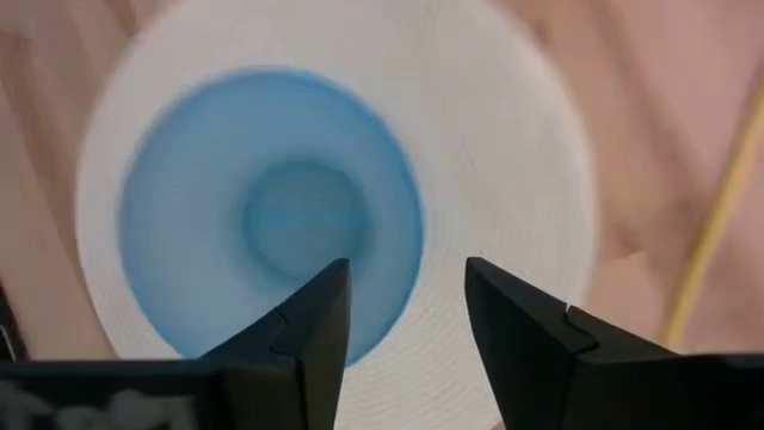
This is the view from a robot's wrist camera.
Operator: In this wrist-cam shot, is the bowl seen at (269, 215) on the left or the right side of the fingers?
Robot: left
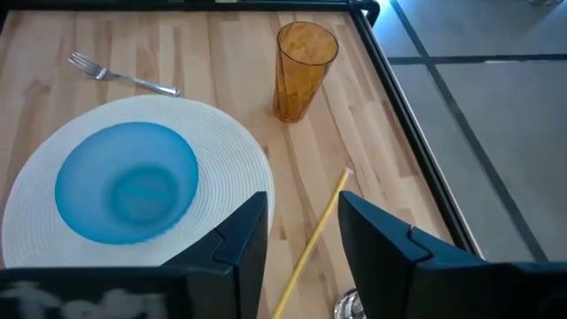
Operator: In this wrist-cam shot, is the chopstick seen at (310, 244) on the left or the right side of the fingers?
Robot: right
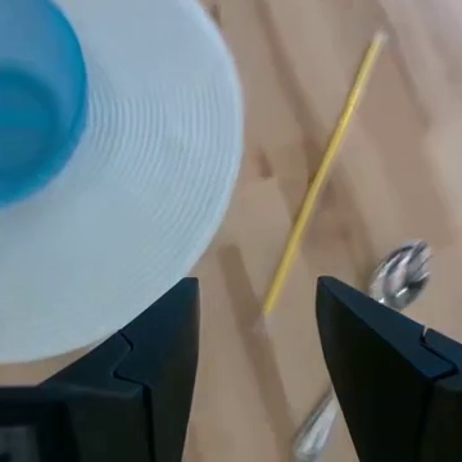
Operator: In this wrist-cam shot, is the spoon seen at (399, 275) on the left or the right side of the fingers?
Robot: right
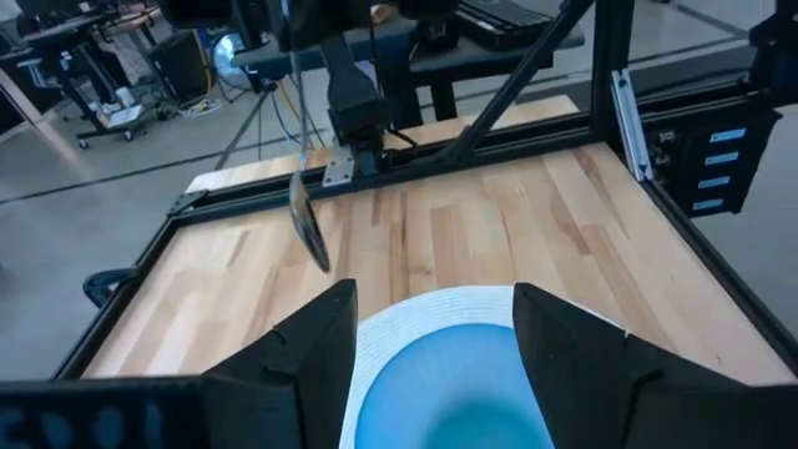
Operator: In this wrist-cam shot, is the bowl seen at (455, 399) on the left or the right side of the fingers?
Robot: right
